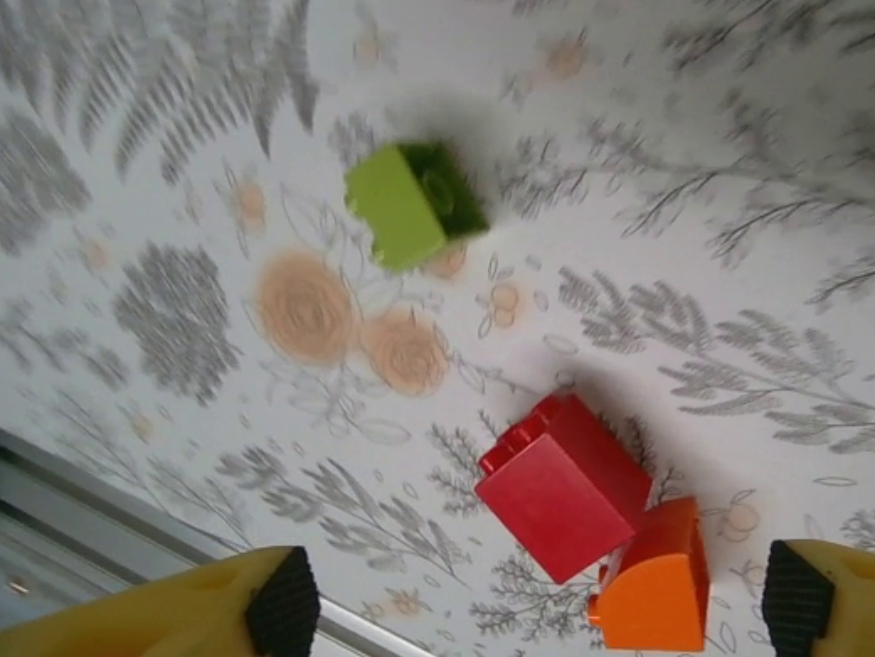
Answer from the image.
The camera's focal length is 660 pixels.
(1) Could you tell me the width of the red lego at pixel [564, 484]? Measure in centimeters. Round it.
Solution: 4 cm.
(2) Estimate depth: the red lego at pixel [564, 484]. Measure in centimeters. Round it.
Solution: 18 cm.
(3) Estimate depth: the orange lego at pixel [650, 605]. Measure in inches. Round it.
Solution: 7 in.
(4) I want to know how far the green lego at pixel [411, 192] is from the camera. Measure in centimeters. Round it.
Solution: 18 cm.
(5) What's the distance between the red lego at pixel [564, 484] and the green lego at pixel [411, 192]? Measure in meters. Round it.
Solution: 0.09 m.
